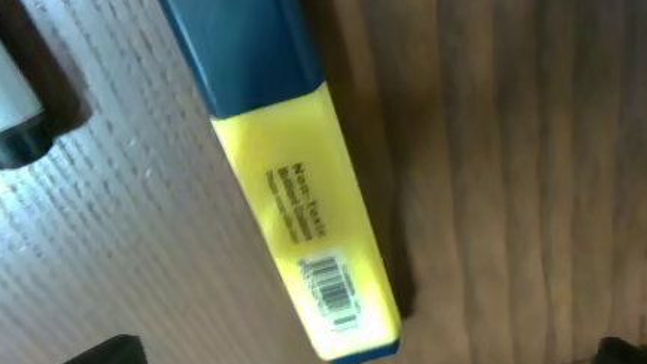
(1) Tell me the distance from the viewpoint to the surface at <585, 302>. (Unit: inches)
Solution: 5.9 in
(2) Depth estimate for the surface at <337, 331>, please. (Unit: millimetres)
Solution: 128 mm
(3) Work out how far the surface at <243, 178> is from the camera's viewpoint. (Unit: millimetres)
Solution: 105 mm
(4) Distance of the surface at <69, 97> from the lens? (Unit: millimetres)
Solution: 112 mm
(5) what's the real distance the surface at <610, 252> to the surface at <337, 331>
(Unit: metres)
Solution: 0.087 m
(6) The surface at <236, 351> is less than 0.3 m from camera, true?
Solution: yes
